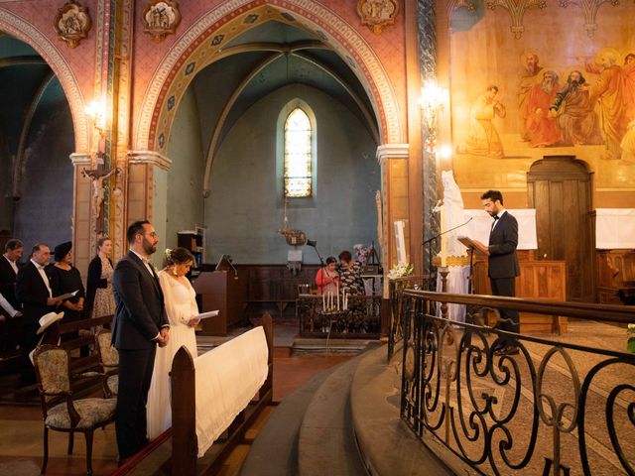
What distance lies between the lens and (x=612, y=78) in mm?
7938

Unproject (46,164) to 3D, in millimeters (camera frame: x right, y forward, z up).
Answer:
(-7647, 13266, 2083)

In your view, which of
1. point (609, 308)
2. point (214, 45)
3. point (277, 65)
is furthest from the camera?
point (277, 65)

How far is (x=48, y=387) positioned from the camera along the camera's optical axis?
10.8ft

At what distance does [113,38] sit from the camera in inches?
342

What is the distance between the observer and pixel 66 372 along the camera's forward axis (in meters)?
3.39

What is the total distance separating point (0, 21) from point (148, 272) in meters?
8.64

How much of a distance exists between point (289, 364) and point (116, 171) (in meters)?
4.68

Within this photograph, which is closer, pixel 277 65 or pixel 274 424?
pixel 274 424

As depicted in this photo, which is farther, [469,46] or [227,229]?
[227,229]

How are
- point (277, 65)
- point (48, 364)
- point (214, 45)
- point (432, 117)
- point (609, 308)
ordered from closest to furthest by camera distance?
point (609, 308)
point (48, 364)
point (432, 117)
point (214, 45)
point (277, 65)

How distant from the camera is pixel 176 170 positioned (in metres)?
11.9

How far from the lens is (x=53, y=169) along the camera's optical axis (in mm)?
13289

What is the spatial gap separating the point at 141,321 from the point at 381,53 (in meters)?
6.95

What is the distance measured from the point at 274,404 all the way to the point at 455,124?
5.64 m

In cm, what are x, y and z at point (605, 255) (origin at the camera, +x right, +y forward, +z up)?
(481, 786, -29)

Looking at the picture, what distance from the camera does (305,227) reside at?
1403 cm

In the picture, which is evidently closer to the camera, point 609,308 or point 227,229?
point 609,308

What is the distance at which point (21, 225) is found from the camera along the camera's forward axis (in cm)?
1302

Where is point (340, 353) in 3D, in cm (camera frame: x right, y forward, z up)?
(36, 729, -179)

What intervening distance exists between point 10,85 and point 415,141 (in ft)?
36.1

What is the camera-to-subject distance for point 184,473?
8.41ft

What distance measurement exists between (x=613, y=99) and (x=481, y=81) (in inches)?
86.0
